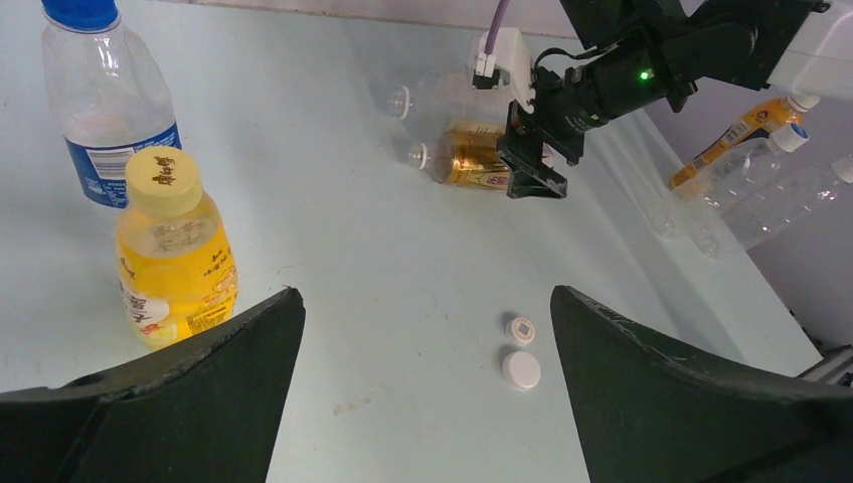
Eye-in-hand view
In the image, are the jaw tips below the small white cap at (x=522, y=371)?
No.
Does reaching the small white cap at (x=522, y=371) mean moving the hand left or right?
Right.
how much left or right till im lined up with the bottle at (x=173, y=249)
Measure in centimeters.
Best guess: 12.9 cm to the left.
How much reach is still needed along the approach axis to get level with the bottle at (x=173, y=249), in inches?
It's 2.2 in.
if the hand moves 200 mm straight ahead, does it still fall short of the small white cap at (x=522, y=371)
No.
